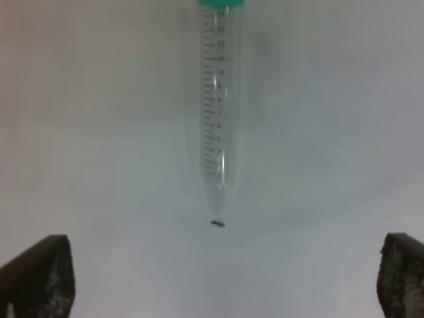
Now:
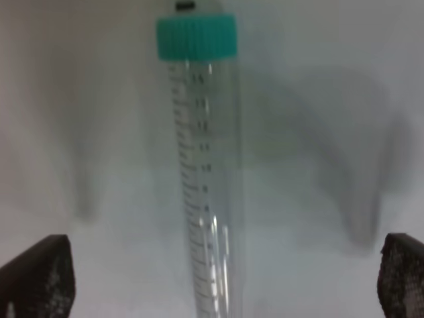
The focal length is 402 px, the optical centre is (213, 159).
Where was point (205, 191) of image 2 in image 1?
[218, 103]
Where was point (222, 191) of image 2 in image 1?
[229, 104]
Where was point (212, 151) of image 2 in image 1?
[225, 76]
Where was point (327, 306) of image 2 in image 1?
[290, 189]
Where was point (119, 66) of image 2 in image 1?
[173, 19]
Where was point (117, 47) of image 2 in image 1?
[174, 7]
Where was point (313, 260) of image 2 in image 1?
[283, 156]
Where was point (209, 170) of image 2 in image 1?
[222, 89]
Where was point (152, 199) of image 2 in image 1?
[184, 107]
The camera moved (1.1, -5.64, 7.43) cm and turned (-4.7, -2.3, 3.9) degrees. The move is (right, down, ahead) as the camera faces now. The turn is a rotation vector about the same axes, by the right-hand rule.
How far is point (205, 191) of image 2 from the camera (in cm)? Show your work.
Same point in image 1: (218, 103)
Lens distortion: small
Corrected for the turn = (218, 103) rotated by (4.7, 2.3, -3.9) degrees = (229, 68)
Parallax in y = 68 - 191 = -123 px
Pixels from centre = 68 - 159 = -91 px
Depth = (focal length * move down - pixels from centre * move ahead) / parallax = (402 * (-5.64) - (-91) * 7.43) / (-123) = (-2267.28 - (-676.13)) / (-123) = -1591.15 / (-123) = 12.9 cm
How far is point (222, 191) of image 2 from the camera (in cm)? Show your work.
Same point in image 1: (229, 104)
Lens distortion: small
Corrected for the turn = (229, 104) rotated by (4.7, 2.3, -3.9) degrees = (241, 68)
Parallax in y = 68 - 191 = -123 px
Pixels from centre = 68 - 159 = -91 px
Depth = (focal length * move down - pixels from centre * move ahead) / parallax = (402 * (-5.64) - (-91) * 7.43) / (-123) = (-2267.28 - (-676.13)) / (-123) = -1591.15 / (-123) = 12.9 cm
